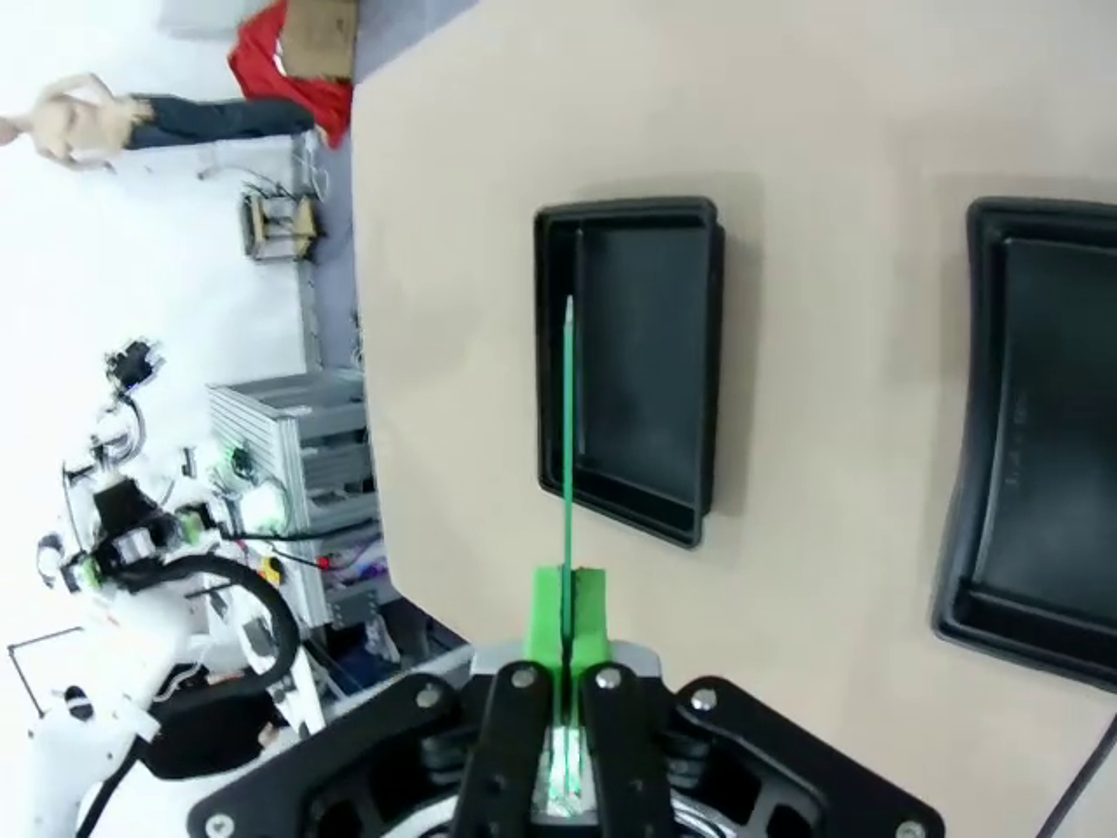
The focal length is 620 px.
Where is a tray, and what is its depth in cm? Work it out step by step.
Location: (637, 262)
Opposite edges: (629, 201), (629, 522)
Span in pixels = 522 − 201 = 321 px
Real span ≈ 18.9 cm
Depth = focal length × real span / span in pixels = 620 × 18.9 / 321 = 36.5 cm
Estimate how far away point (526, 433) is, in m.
0.482
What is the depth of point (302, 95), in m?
2.371
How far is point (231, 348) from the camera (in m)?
2.863
